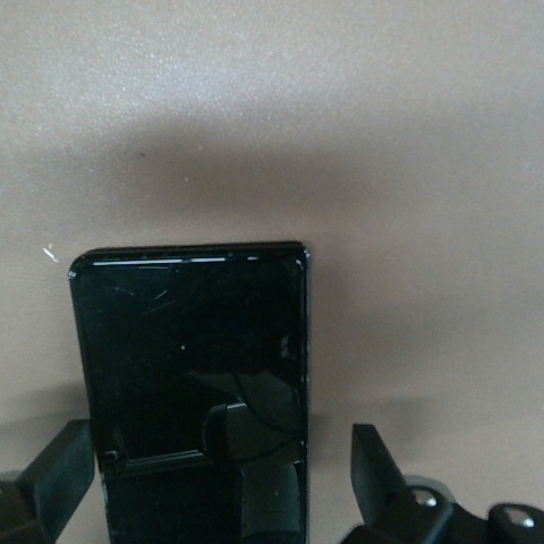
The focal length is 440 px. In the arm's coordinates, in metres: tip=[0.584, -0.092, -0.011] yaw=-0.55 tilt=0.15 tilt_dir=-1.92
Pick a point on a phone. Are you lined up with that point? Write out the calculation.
Phone: at (192, 374)
Going straight down, the gripper lands at: (226, 433)
Gap right in the image ≈ -0.010 m
Gap up in the image ≈ 0.033 m
Image right, in the arm's axes = (cos(yaw), sin(yaw)) = (cos(-0.55), sin(-0.55)) = (0.853, -0.523)
Image up, in the arm's axes = (-sin(yaw), cos(yaw)) = (0.523, 0.853)
Move = gap right × image right + gap up × image up = -0.010 × (0.853, -0.523) + 0.033 × (0.523, 0.853) = (0.009, 0.033) m
Goal = tip + move = (0.584, -0.092) + (0.009, 0.033) = (0.593, -0.059) m
Length of the move = √(0.009² + 0.033²) = 0.034 m
Lined up (within 0.02 m)? 0.034 ≥ 0.02, so no
